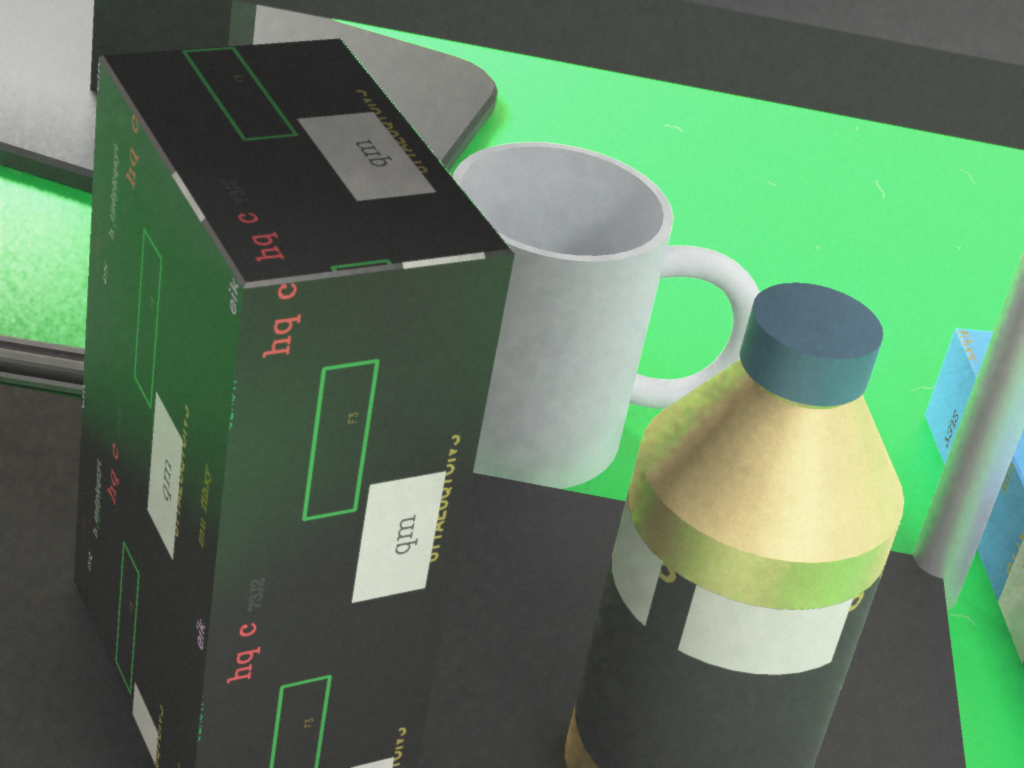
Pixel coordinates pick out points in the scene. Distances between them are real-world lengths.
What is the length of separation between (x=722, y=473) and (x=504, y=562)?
0.15 metres

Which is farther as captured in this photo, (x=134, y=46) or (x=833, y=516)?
(x=134, y=46)

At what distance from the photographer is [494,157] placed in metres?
0.64

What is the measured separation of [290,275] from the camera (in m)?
0.40

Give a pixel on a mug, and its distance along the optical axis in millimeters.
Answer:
(580,306), 605 millimeters

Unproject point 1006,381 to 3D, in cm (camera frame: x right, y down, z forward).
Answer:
(14.1, -0.1, 57.9)

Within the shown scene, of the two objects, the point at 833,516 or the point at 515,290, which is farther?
the point at 515,290

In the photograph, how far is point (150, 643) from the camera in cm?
49.7

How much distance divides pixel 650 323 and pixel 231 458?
0.33 metres

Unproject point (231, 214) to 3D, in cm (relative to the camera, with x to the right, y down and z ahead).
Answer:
(-5.8, -3.5, 41.9)

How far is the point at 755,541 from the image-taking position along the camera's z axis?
1.493ft

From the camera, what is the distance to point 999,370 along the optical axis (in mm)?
579

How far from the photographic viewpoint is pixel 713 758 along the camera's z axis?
19.37 inches

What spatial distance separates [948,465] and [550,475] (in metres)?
0.12

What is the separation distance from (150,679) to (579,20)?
261 millimetres

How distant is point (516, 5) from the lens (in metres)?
0.29

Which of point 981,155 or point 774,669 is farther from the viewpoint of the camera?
point 981,155

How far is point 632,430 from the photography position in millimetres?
680
